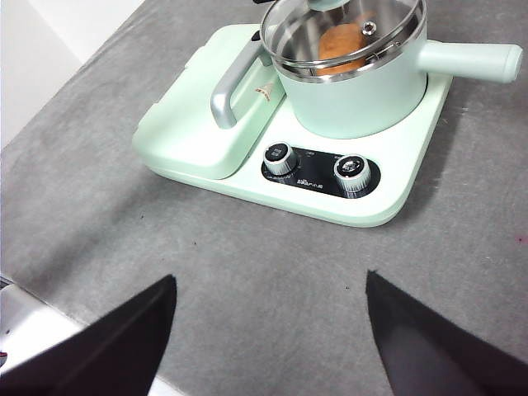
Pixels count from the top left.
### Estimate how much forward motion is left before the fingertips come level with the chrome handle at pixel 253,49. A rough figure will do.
0.37 metres

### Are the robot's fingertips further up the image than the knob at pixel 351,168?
No

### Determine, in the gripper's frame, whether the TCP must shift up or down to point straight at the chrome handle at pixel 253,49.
Up

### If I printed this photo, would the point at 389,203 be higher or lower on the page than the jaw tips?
Higher

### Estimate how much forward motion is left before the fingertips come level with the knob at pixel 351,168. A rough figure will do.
0.24 metres

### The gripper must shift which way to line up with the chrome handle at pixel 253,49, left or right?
Left

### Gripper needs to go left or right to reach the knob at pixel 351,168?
Right

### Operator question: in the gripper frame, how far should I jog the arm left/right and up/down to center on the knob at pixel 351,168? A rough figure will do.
Right by 0.08 metres; down by 0.03 metres

